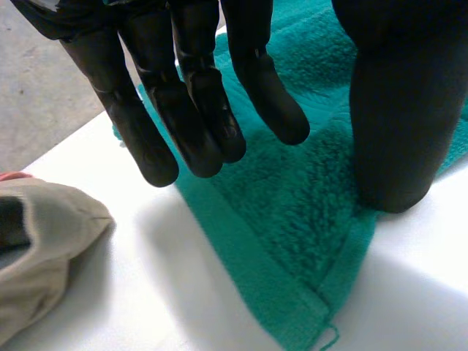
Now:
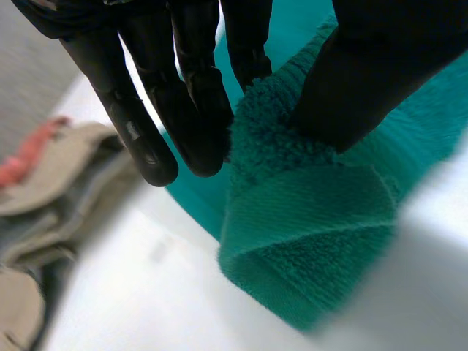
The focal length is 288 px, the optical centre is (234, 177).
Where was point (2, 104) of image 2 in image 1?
out of view
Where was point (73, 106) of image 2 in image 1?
[51, 172]
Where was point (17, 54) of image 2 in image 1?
[11, 105]
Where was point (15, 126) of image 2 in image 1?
out of view
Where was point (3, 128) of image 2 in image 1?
out of view
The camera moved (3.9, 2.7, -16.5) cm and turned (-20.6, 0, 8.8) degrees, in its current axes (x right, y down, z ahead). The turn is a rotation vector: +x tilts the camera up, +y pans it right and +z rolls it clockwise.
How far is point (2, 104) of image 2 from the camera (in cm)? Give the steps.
Match in image 1: out of view, so can't triangulate
Depth ~ 60.1 cm
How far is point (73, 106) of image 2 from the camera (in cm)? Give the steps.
Match in image 1: (51, 172)
Lens distortion: small
With the camera's turn undone = (51, 172) rotated by (20.6, 0, -8.8) degrees = (34, 95)
Disparity in x = 34 - 73 = -39 px
Pixels from centre = 34 - 234 = -200 px
Depth = (focal length * move right - pixels from centre * move ahead) / disparity = (288 * 3.9 - (-200) * (-16.5)) / (-39) = (1123.2 - 3300) / (-39) = -2176.8 / (-39) = 55.8 cm
